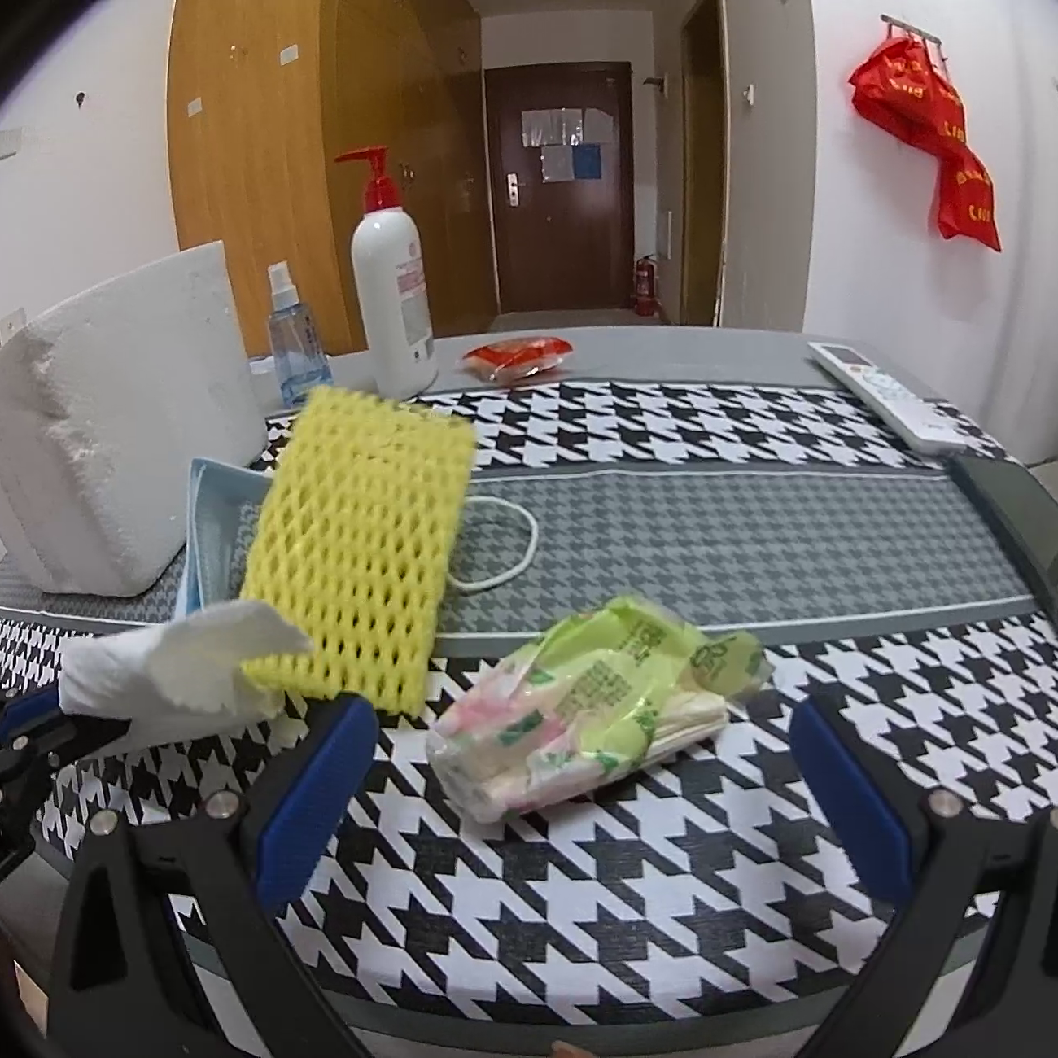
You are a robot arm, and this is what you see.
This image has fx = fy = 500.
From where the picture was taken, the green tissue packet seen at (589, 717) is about 4.6 in away.
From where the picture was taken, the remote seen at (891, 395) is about 11.7 in away.
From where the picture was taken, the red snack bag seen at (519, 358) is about 13.4 in away.
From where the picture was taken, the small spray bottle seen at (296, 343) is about 13.4 in away.
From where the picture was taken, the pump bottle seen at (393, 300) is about 11.8 in away.
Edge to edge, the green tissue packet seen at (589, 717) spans 1.7 in.
